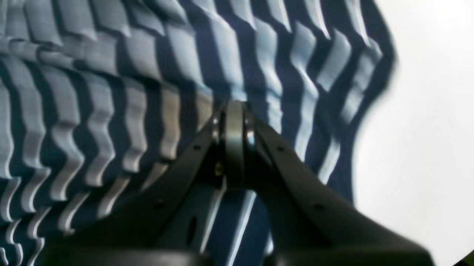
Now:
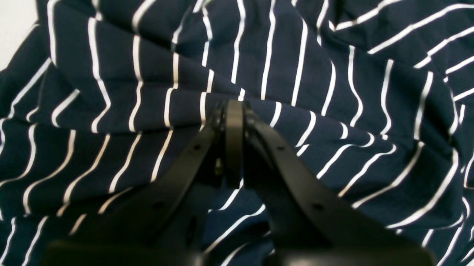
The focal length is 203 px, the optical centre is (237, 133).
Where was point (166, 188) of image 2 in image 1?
on the gripper
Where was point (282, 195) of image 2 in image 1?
on the gripper
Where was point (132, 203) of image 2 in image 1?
on the gripper
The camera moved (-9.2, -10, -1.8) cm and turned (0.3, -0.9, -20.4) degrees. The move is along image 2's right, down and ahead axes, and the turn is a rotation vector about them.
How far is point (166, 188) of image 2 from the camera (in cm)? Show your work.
In image 1: it moves with the camera, so can't triangulate
Depth by eye ≈ 6.2 cm
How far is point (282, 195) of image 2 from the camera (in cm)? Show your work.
In image 1: it moves with the camera, so can't triangulate
Depth by eye ≈ 6.8 cm
